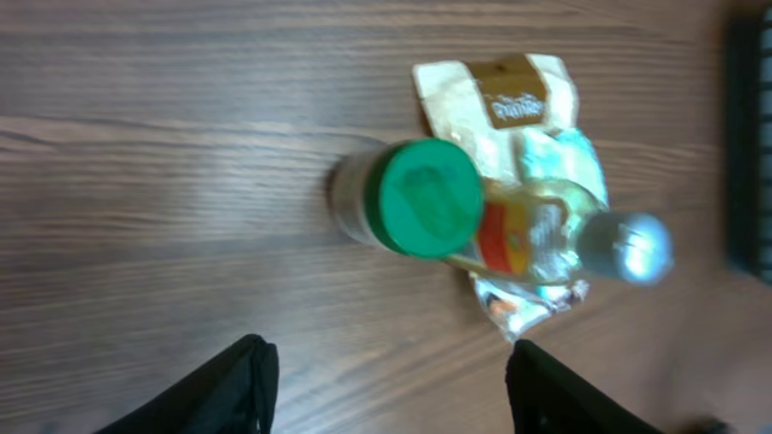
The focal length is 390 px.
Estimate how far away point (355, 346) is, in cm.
28.9
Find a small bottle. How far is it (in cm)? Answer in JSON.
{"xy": [550, 233], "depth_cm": 19.4}
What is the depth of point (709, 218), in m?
0.500
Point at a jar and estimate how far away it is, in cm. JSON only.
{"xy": [405, 200], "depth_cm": 20.6}
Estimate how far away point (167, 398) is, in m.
0.063
